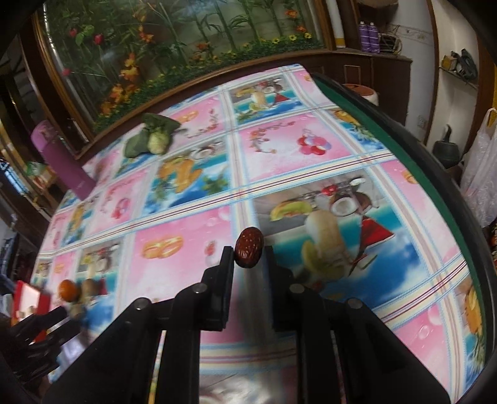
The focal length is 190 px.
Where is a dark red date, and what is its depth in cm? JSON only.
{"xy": [248, 250], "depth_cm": 11.7}
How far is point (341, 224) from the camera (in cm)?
14.4
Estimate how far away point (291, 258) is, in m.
0.140
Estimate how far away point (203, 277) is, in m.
0.089
